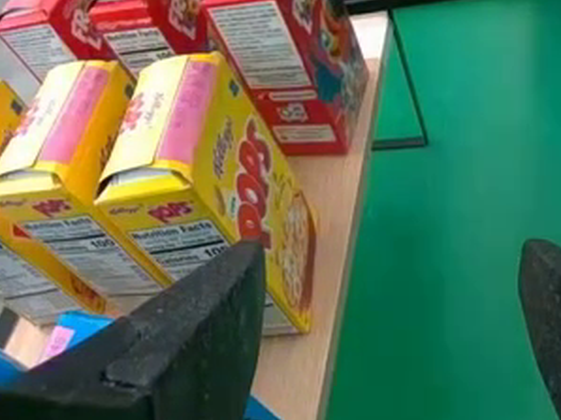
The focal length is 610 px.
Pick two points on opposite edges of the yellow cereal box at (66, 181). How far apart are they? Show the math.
Real span ~ 9.7 cm
Endpoints: (47, 74), (85, 280)
Span in the image = sqrt((85 - 47)**2 + (280 - 74)**2) = 209 px
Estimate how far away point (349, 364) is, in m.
0.44
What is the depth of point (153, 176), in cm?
21.7
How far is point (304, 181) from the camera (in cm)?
36.4
